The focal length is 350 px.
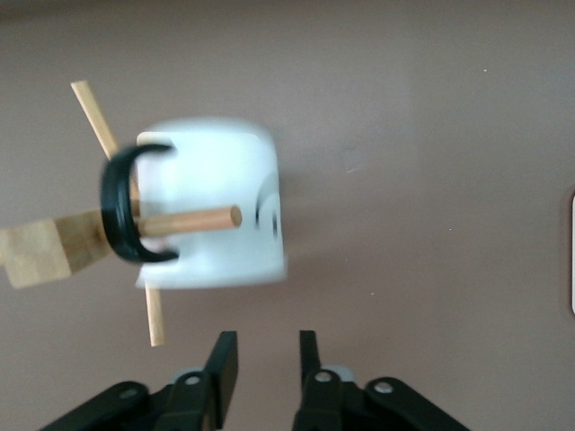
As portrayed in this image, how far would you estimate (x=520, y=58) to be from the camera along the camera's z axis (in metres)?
0.467

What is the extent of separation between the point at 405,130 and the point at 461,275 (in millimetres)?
225

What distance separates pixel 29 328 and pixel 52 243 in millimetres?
416

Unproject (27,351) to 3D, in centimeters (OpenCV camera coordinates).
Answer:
(-37.6, 18.9, 49.4)

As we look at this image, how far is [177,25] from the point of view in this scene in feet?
1.455

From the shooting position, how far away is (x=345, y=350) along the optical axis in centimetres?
51.4

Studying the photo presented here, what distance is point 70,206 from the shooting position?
469 mm

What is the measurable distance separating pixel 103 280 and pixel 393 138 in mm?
448

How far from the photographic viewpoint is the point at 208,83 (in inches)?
17.90

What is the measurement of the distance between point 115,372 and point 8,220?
25.8 cm

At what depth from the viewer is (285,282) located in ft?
1.628

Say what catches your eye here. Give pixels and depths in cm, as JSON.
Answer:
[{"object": "peg", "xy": [193, 220], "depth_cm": 20.2}]

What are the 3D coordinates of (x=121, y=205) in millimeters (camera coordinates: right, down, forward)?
(-89, -8, 183)

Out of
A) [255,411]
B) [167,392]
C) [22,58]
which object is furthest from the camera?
[255,411]

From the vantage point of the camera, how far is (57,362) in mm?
498

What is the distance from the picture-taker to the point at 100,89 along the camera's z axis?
450 mm

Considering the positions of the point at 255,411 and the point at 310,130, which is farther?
the point at 255,411

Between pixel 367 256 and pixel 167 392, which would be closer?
pixel 167 392
